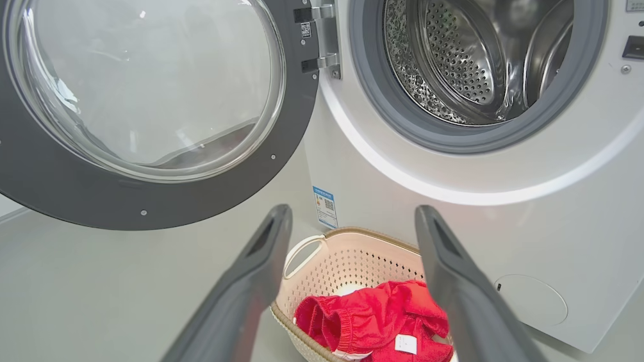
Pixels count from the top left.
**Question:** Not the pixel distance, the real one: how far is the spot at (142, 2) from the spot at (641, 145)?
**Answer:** 51.5 cm

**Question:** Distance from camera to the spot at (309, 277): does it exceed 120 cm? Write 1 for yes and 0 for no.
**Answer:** 0

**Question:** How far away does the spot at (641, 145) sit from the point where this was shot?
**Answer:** 27.7 cm

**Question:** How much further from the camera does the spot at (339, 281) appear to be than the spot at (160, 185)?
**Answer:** 16.4 cm

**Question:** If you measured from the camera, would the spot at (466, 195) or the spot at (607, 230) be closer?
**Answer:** The spot at (607, 230)

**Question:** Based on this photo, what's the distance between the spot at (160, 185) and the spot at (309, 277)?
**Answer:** 26.1 cm

